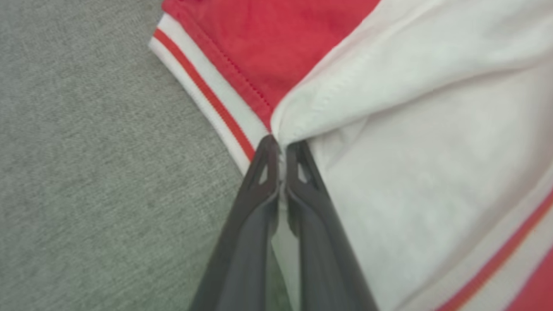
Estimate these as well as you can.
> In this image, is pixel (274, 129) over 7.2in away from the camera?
no
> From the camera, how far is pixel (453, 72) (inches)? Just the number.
3.7
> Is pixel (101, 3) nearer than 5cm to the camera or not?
no
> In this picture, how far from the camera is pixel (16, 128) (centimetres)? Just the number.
11.6
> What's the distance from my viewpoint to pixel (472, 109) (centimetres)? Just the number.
9.7
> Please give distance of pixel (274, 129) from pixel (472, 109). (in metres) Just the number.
0.064
